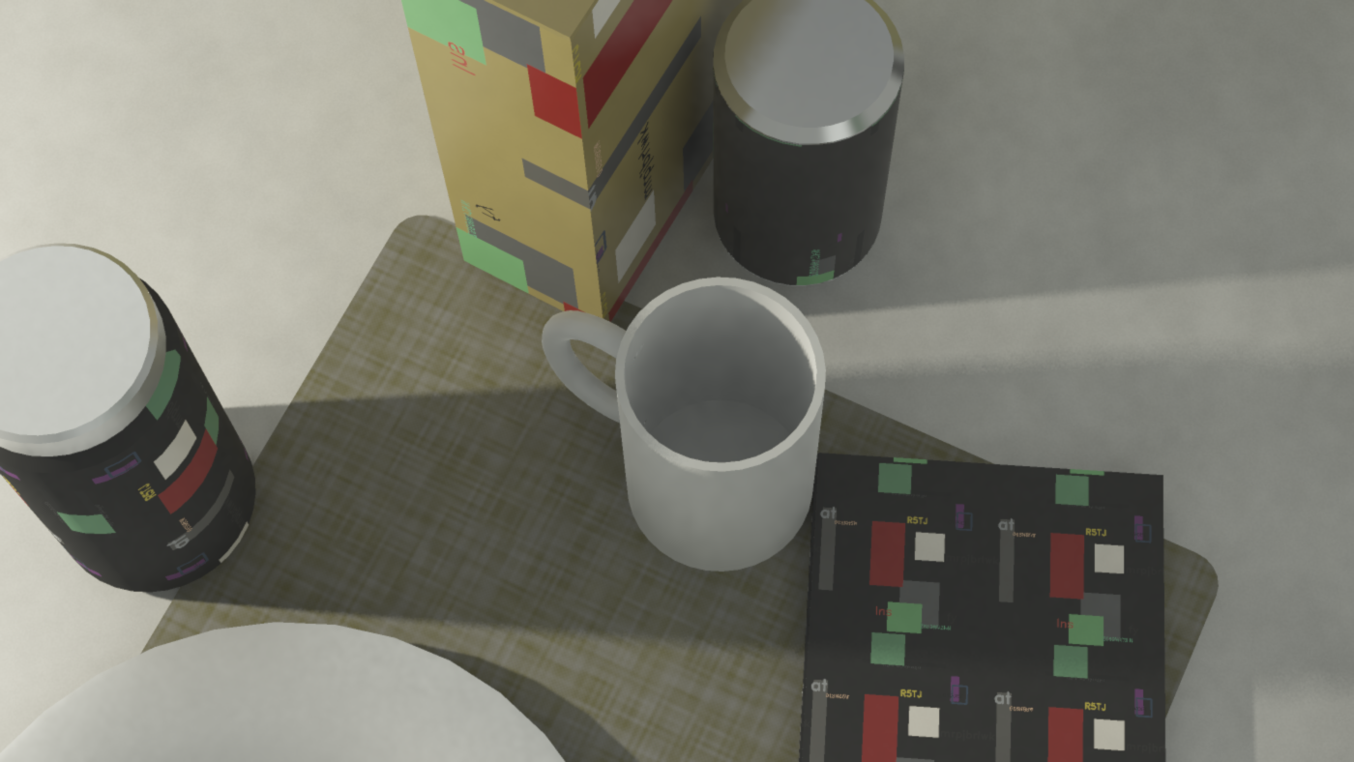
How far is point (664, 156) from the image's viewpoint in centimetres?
81.4

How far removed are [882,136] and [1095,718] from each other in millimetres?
218

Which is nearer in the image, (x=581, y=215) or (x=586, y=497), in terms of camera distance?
(x=581, y=215)

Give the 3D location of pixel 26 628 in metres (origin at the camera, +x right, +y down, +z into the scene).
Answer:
(-0.239, 0.091, 0.815)

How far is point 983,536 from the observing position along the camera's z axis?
81.0 centimetres

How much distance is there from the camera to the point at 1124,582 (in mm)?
802

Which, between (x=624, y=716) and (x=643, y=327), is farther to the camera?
(x=624, y=716)

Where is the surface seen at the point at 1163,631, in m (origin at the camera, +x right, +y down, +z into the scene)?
(0.175, 0.090, 0.795)

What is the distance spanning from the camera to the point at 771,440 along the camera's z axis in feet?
2.730

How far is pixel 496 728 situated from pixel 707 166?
9.52 inches

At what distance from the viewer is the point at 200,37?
2.987 ft

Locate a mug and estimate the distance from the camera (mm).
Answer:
(708, 405), 838 mm

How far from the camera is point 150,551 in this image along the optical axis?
77.3 centimetres

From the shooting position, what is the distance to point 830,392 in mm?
844

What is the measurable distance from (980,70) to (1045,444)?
163mm

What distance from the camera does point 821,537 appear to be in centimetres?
81.1

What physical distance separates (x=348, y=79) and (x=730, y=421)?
21.7 cm

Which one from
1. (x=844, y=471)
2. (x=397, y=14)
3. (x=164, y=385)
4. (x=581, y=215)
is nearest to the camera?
(x=164, y=385)
